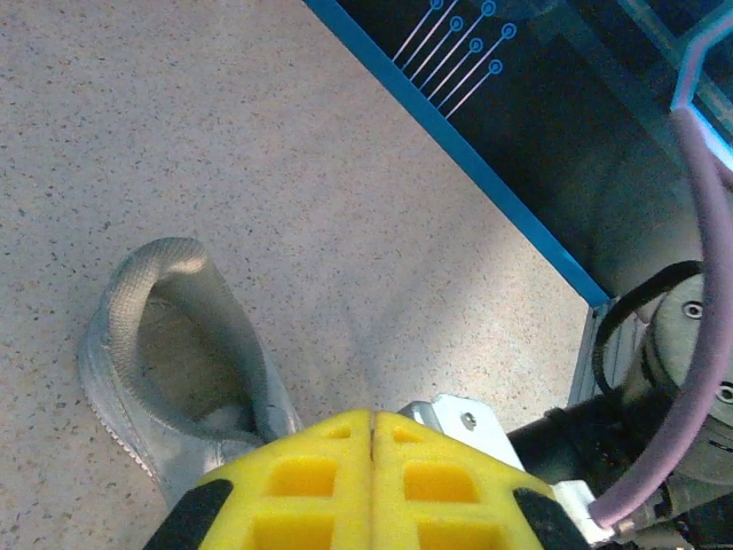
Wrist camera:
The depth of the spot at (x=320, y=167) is 0.441 metres.
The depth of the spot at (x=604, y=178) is 0.583 metres.
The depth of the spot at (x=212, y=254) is 0.336 metres.
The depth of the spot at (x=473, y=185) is 0.586 metres.
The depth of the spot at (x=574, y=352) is 0.539 metres.
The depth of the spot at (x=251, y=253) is 0.355 metres.
